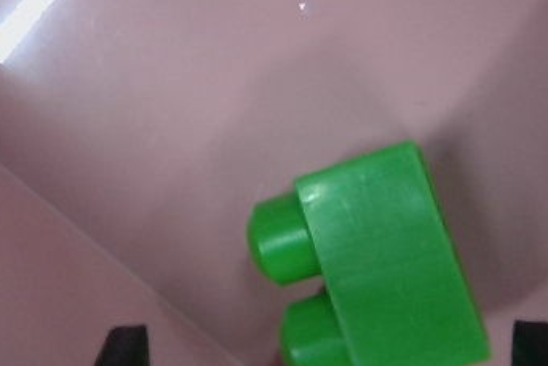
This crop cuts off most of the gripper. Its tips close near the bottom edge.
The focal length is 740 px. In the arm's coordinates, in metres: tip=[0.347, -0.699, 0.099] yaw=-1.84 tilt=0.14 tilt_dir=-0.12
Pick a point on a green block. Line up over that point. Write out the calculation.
Green block: pixel (392, 323)
Spot straight below the gripper: (319, 289)
Offset right in the image ≈ 0.020 m
Offset up in the image ≈ -0.010 m
Image right, in the arm's axes = (cos(yaw), sin(yaw)) = (cos(-1.84), sin(-1.84)) = (-0.266, -0.964)
Image up, in the arm's axes = (-sin(yaw), cos(yaw)) = (0.964, -0.266)
Move = offset right × image right + offset up × image up = 0.020 × (-0.266, -0.964) + (-0.010) × (0.964, -0.266) = (-0.015, -0.017) m
Goal = tip + move = (0.347, -0.699) + (-0.015, -0.017) = (0.332, -0.716) m
Length of the move = √((-0.015)² + (-0.017)²) = 0.023 m
Lined up to begin with (within 0.02 m)? 0.023 ≥ 0.02, so no
